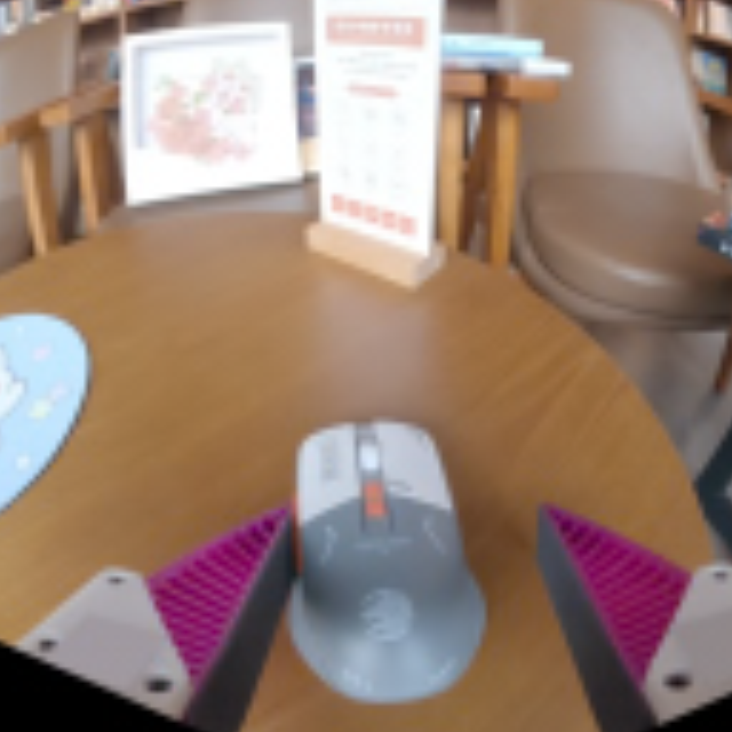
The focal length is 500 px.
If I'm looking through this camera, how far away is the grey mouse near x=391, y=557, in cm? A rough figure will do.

approx. 13cm

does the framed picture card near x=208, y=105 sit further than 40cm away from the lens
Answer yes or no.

yes

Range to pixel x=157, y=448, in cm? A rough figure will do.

approx. 24cm

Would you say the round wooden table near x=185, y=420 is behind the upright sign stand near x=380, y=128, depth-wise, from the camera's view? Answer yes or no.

no

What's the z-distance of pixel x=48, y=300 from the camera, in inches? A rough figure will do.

approx. 14in

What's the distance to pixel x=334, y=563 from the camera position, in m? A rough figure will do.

approx. 0.14m

